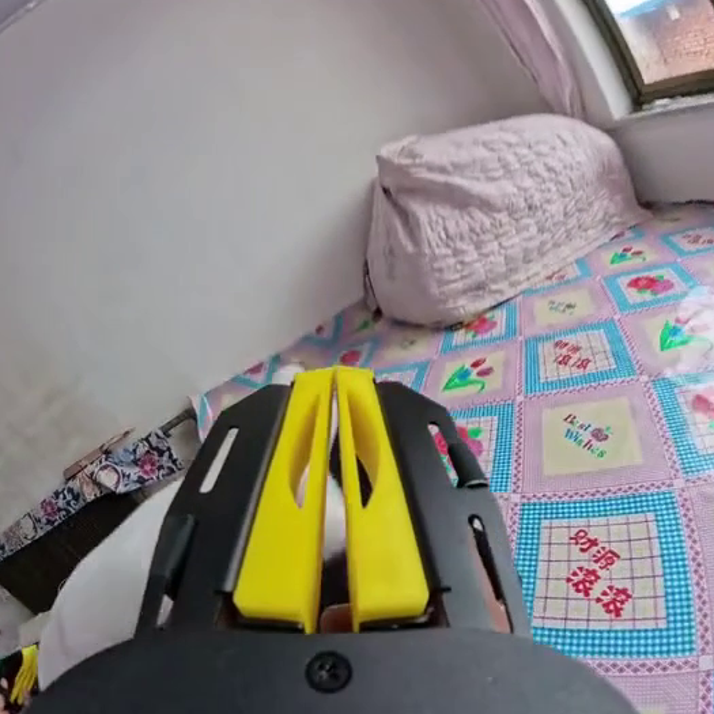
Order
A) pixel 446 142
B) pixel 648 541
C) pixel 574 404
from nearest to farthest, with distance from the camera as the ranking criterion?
pixel 648 541, pixel 574 404, pixel 446 142

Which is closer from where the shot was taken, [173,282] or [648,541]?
[648,541]

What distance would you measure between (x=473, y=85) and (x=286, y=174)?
99.0 cm

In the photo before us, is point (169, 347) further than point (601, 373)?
Yes

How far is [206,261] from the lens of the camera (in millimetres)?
1535

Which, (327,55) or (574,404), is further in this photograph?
(327,55)

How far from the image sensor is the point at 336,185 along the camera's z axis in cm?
158.4

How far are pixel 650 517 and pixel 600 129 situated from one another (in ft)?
5.213

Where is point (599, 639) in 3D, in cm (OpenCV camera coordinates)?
(30.0, 33.3, 33.5)

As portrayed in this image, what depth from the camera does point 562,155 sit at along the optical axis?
1202mm

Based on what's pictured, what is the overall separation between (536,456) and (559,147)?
3.876ft

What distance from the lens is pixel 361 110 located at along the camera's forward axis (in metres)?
1.504

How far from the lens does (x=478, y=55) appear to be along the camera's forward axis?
4.795 ft

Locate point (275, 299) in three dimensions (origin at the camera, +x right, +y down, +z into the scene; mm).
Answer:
(-355, -252, 1656)

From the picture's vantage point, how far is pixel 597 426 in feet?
2.059

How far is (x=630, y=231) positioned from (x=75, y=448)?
2.498m

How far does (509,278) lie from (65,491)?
208.1cm

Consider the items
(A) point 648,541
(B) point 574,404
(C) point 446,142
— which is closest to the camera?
(A) point 648,541

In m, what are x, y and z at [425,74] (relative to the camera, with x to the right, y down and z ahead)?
(0.320, -1.288, 1.487)

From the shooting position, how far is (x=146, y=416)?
158.1 centimetres

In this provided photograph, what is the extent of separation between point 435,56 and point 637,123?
0.923 metres

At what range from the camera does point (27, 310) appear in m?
1.306

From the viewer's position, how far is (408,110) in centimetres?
153.2
